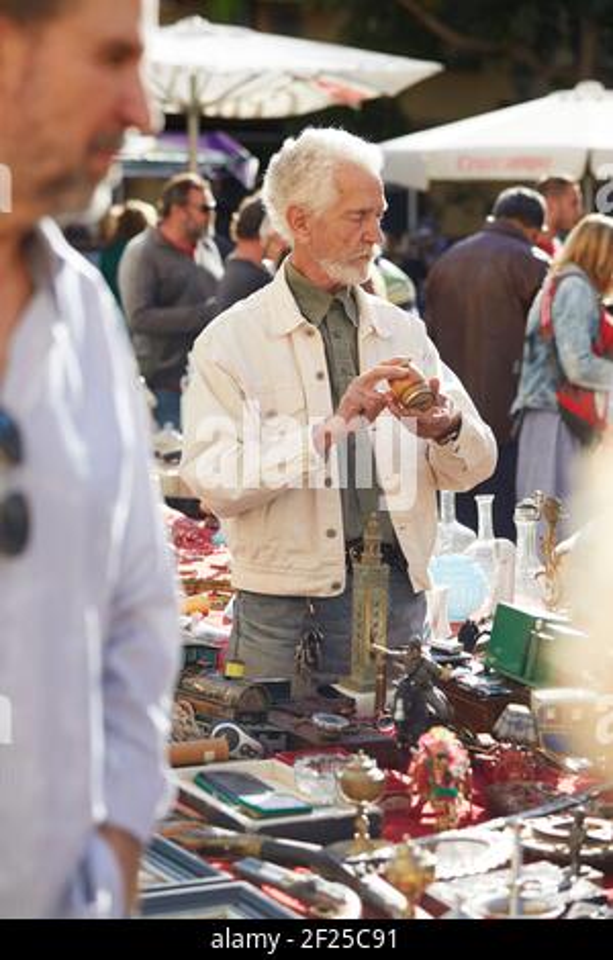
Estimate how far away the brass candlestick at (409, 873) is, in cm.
330.2
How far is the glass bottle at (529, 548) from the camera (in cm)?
588.4
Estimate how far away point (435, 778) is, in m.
3.927
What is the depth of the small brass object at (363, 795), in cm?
379.9
